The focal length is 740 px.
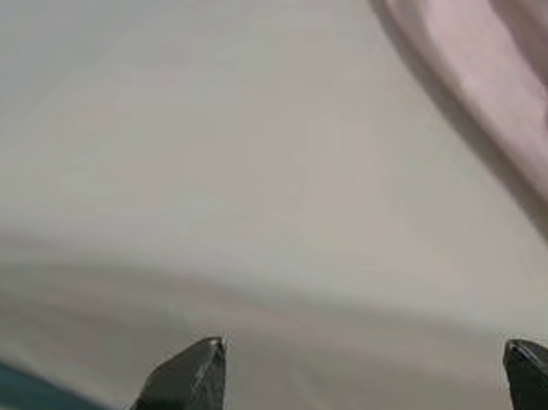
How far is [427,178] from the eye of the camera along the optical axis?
0.419 metres

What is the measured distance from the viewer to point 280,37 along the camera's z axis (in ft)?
1.625

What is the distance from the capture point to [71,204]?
434 millimetres

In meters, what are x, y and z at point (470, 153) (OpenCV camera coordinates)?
(0.113, -0.029, 0.424)

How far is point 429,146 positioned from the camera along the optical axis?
43.1cm

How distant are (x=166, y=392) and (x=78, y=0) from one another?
487 millimetres

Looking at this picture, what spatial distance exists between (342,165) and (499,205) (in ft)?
0.304

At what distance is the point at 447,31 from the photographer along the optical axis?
0.441 metres

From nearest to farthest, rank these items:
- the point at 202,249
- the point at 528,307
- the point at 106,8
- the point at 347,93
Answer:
the point at 528,307
the point at 202,249
the point at 347,93
the point at 106,8

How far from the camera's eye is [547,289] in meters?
0.375

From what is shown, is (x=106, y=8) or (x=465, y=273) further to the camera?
(x=106, y=8)

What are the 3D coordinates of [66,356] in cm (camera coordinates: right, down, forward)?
(-14.5, 10.6, 51.0)

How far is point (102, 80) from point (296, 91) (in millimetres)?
126

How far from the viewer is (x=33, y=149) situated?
45.8 cm

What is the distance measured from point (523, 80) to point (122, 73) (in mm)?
250

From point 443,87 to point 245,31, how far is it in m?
0.138

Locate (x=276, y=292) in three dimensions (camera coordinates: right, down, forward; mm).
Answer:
(1, 48, 397)

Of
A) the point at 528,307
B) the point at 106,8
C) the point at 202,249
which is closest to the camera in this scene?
the point at 528,307

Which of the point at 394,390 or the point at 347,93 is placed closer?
the point at 394,390

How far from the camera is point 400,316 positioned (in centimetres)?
38.3

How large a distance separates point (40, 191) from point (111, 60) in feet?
0.351

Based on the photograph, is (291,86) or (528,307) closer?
(528,307)

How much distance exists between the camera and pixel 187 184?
43.5 cm
